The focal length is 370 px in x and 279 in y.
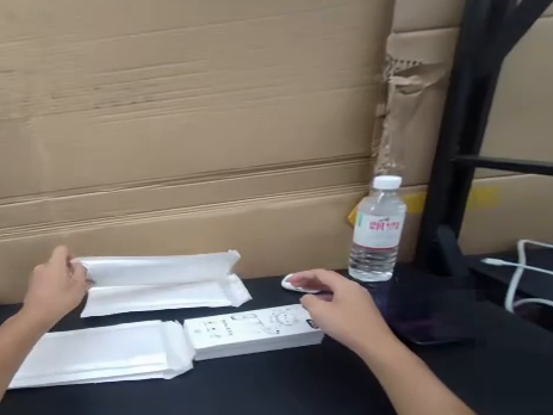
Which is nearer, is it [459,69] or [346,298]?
[346,298]

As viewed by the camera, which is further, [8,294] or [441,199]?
[441,199]

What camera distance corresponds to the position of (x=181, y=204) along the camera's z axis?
0.58 m

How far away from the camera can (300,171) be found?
63.6 cm

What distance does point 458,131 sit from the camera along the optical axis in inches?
25.80

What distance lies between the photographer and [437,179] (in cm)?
68.5

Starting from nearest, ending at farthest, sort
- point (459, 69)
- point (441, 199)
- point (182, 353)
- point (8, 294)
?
point (182, 353) → point (8, 294) → point (459, 69) → point (441, 199)

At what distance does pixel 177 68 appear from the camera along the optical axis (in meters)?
0.52

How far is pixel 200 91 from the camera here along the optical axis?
0.54 m

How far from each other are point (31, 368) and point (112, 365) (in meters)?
0.09

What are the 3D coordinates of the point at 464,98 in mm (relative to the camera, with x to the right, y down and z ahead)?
(231, -188, 631)

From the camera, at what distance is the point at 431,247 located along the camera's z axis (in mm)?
725

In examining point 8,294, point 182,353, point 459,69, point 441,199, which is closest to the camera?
point 182,353

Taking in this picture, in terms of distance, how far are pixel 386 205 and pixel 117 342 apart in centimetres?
44.8

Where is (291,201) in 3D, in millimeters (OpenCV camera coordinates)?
(17, -10, 639)

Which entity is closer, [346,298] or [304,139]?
[346,298]

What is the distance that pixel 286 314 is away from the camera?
474mm

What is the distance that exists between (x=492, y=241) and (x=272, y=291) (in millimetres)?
422

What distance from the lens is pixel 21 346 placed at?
10.85 inches

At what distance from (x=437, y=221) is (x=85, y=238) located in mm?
570

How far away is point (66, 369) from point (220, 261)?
0.965 feet

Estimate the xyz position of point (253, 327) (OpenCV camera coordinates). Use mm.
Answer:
(-28, 191, 443)

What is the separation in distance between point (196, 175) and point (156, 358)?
0.35 metres
